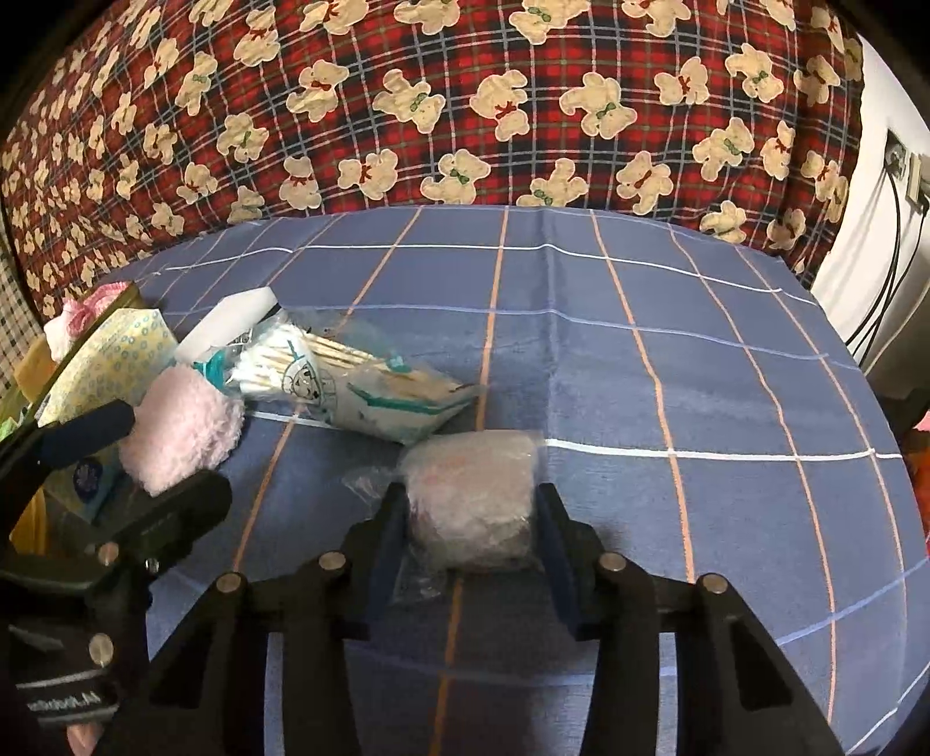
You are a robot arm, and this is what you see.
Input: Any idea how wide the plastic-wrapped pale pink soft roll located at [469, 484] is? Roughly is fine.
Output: 4 cm wide.
